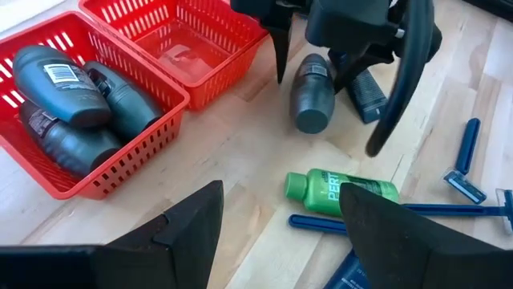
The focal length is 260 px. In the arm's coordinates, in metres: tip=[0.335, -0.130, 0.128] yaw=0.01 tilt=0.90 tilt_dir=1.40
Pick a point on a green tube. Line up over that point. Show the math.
Green tube: at (313, 188)
Going straight down, the gripper lands at: (238, 243)
Offset right in the image ≈ 0.057 m
Offset up in the image ≈ 0.041 m
Image right, in the arm's axes = (cos(yaw), sin(yaw)) = (cos(0.01), sin(0.01)) = (1.000, 0.010)
Image up, in the arm's axes = (-sin(yaw), cos(yaw)) = (-0.010, 1.000)
Move = offset right * image right + offset up * image up = 0.057 * (1.000, 0.010) + 0.041 * (-0.010, 1.000) = (0.057, 0.042) m
Goal = tip + move = (0.335, -0.130) + (0.057, 0.042) = (0.392, -0.088) m
Length of the move = sqrt(0.057^2 + 0.042^2) = 0.071 m
Already lined up (within 0.02 m)? 0.071 >= 0.02, so no
